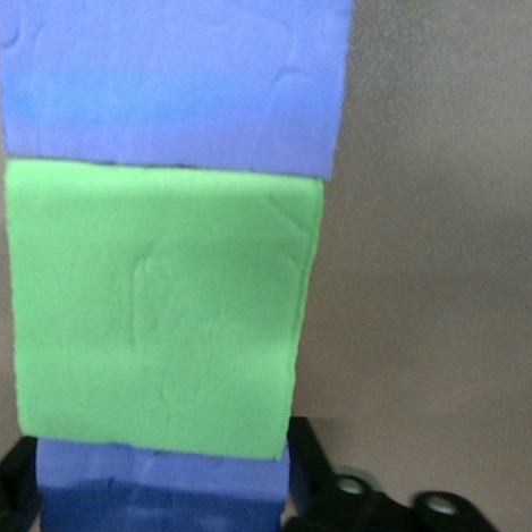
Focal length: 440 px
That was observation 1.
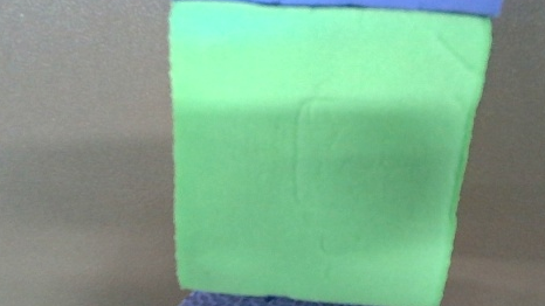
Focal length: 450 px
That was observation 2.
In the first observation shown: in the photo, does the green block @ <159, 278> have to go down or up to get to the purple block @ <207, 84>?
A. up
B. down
A.
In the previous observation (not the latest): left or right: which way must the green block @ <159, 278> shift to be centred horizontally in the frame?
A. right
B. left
A.
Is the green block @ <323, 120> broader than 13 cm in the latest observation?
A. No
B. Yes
A.
